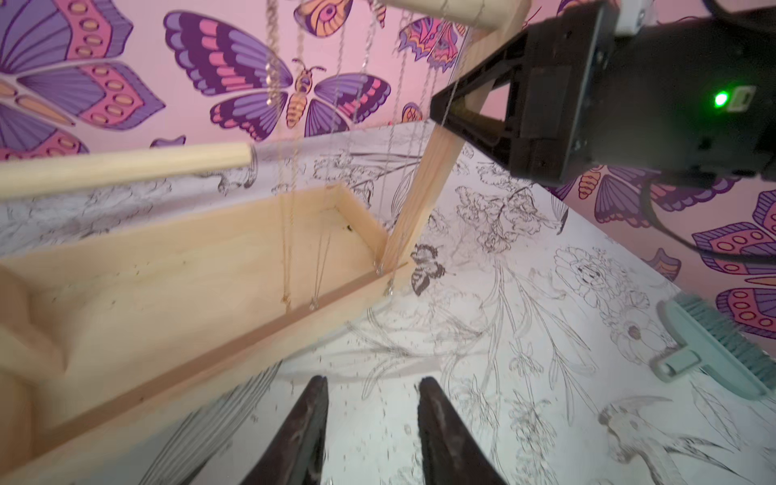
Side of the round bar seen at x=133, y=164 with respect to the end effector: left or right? left
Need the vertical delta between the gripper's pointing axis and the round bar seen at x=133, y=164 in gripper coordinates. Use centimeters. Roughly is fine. 6 up
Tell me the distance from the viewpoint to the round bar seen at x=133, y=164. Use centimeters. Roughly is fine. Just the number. 14
